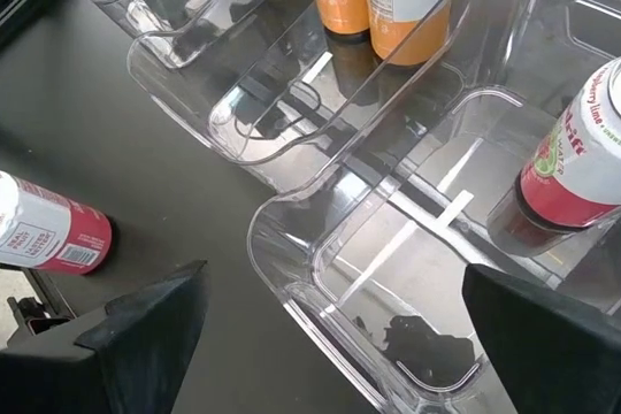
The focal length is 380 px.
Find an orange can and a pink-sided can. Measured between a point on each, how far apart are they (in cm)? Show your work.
Orange can: at (343, 21), depth ≈ 34.4 cm
Pink-sided can: at (6, 222), depth ≈ 26.0 cm
Gap across the image ≈ 30.7 cm
Depth gap = 34.4 - 26.0 = 8.4 cm
Total distance = sqrt(gap across the image^2 + depth gap^2) = sqrt(30.7^2 + 8.4^2) = 31.8 cm
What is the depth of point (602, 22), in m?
0.217
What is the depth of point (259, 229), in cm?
22.4
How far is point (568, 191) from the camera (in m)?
0.222
